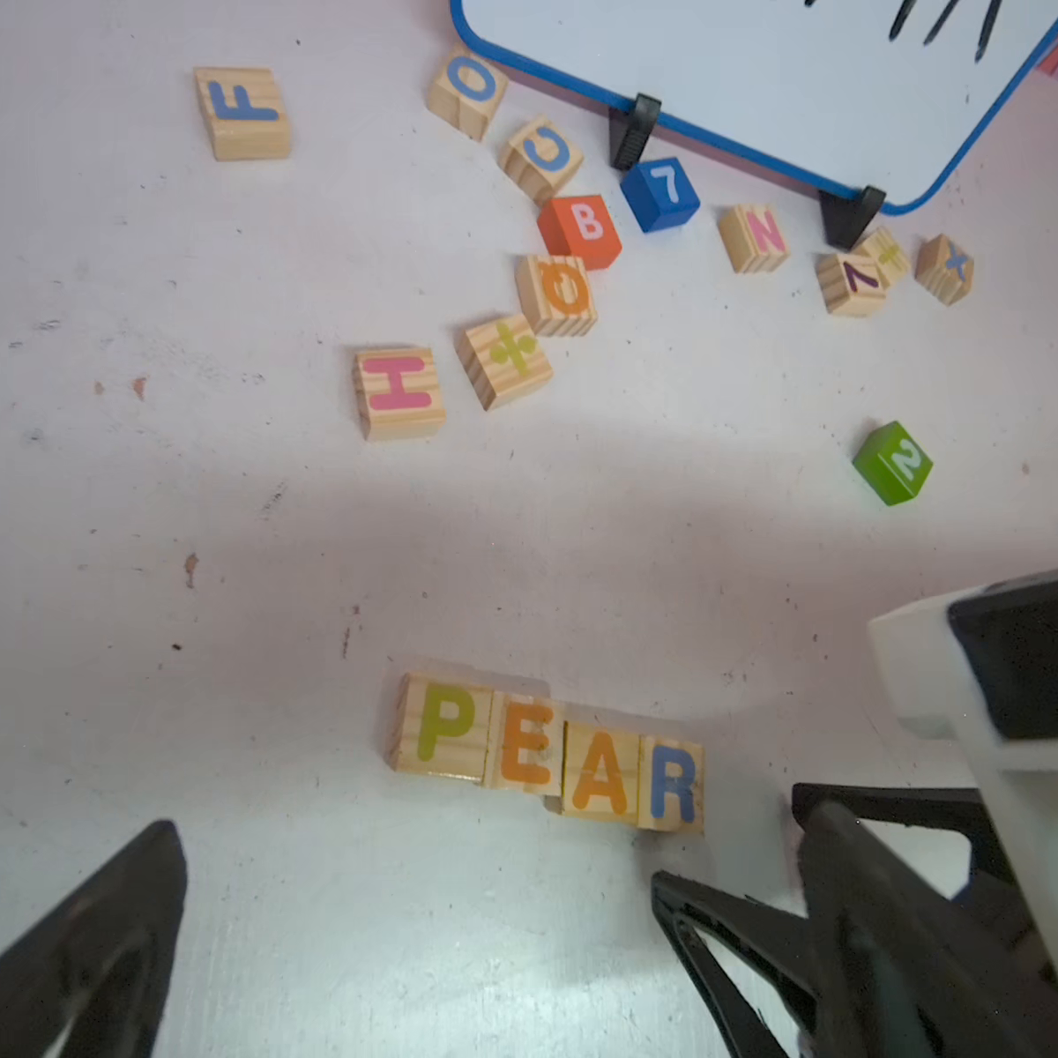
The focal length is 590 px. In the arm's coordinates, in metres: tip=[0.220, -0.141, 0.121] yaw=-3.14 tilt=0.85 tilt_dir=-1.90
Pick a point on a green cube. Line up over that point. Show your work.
Green cube: at (892, 460)
Where the gripper would land: (347, 792)
Offset right in the image ≈ 0.265 m
Offset up in the image ≈ 0.141 m
Image right, in the arm's axes = (cos(yaw), sin(yaw)) = (cos(-3.14), sin(-3.14)) = (-1.000, -0.002)
Image up, in the arm's axes = (-sin(yaw), cos(yaw)) = (0.002, -1.000)
Move = offset right * image right + offset up * image up = 0.265 * (-1.000, -0.002) + 0.141 * (0.002, -1.000) = (-0.265, -0.142) m
New position = tip + move = (0.220, -0.141) + (-0.265, -0.142) = (-0.045, -0.283) m
Distance to move = sqrt((-0.265)^2 + (-0.142)^2) = 0.301 m
Lined up to begin with (within 0.02 m)? 0.301 >= 0.02, so no
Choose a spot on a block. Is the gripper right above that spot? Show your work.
Block: at (240, 97)
Where the gripper would land: (347, 792)
Offset right in the image ≈ -0.061 m
Offset up in the image ≈ 0.238 m
Image right, in the arm's axes = (cos(yaw), sin(yaw)) = (cos(-3.14), sin(-3.14)) = (-1.000, -0.002)
Image up, in the arm's axes = (-sin(yaw), cos(yaw)) = (0.002, -1.000)
Move = offset right * image right + offset up * image up = -0.061 * (-1.000, -0.002) + 0.238 * (0.002, -1.000) = (0.061, -0.238) m
New position = tip + move = (0.220, -0.141) + (0.061, -0.238) = (0.281, -0.379) m
Distance to move = sqrt(0.061^2 + (-0.238)^2) = 0.246 m
Lined up (within 0.02 m)? 0.246 >= 0.02, so no
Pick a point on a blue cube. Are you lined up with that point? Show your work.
Blue cube: at (657, 189)
Where the gripper would land: (347, 792)
Offset right in the image ≈ 0.133 m
Offset up in the image ≈ 0.260 m
Image right, in the arm's axes = (cos(yaw), sin(yaw)) = (cos(-3.14), sin(-3.14)) = (-1.000, -0.002)
Image up, in the arm's axes = (-sin(yaw), cos(yaw)) = (0.002, -1.000)
Move = offset right * image right + offset up * image up = 0.133 * (-1.000, -0.002) + 0.260 * (0.002, -1.000) = (-0.132, -0.260) m
New position = tip + move = (0.220, -0.141) + (-0.132, -0.260) = (0.088, -0.401) m
Distance to move = sqrt((-0.132)^2 + (-0.260)^2) = 0.292 m
Lined up (within 0.02 m)? 0.292 >= 0.02, so no
